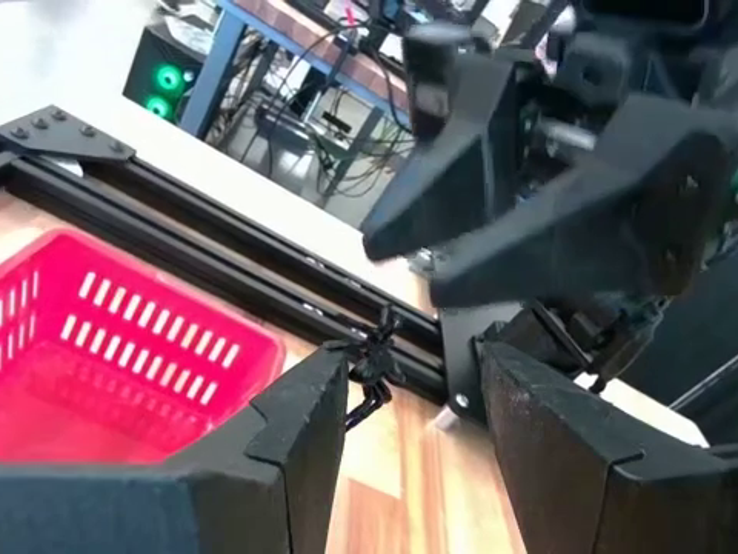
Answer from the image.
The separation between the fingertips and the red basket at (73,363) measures 195 mm.
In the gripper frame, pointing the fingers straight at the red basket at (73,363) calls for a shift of 151 mm left and 60 mm down.
